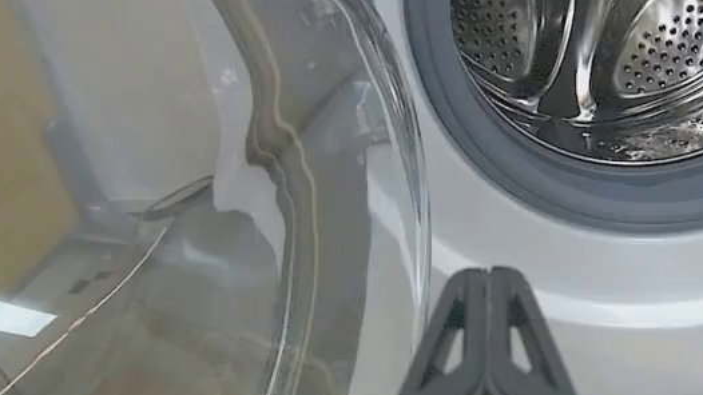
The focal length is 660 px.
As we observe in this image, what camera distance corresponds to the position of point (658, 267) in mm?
472

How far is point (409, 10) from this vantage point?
0.42m

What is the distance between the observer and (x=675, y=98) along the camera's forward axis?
29.54 inches

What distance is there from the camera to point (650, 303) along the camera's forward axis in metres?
0.49

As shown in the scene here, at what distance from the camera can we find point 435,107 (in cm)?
44.9

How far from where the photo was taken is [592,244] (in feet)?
1.56

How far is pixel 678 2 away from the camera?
2.328 feet
